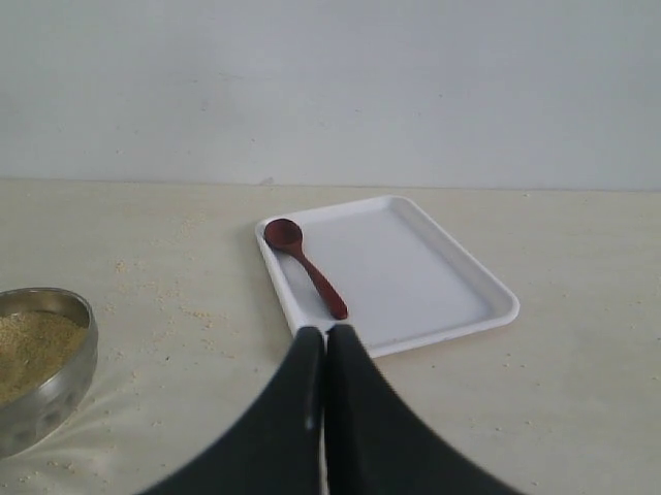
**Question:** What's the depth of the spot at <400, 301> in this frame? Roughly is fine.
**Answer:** The depth is 47 cm.

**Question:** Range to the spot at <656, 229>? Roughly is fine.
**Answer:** Around 56 cm.

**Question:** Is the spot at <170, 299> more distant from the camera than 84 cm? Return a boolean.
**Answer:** False

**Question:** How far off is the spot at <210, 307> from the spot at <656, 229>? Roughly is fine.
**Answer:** The distance is about 48 cm.

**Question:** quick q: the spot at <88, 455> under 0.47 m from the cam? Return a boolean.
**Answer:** True

